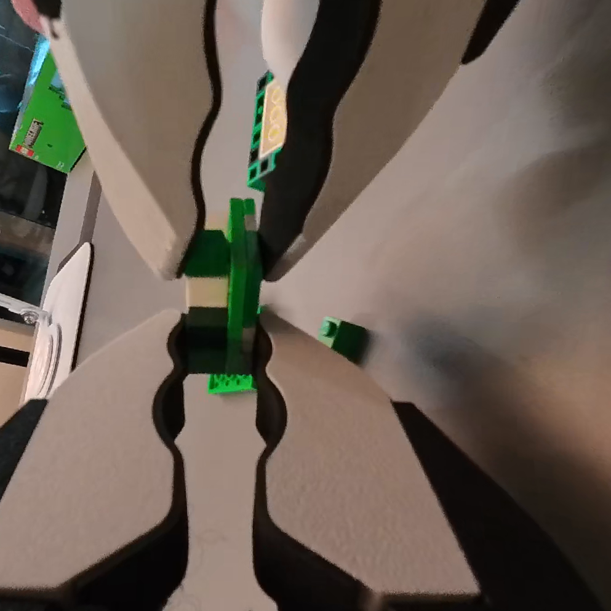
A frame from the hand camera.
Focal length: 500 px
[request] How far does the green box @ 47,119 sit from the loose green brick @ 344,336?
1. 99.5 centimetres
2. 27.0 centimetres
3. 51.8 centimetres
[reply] 3
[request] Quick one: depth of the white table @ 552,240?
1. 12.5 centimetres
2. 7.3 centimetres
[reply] 1
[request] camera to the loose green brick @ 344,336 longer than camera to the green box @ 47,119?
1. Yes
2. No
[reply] 2
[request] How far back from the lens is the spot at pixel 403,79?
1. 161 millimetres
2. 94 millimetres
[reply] 2
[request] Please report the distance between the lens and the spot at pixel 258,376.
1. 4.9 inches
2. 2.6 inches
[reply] 1
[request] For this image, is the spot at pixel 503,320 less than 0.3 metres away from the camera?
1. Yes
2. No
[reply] 1
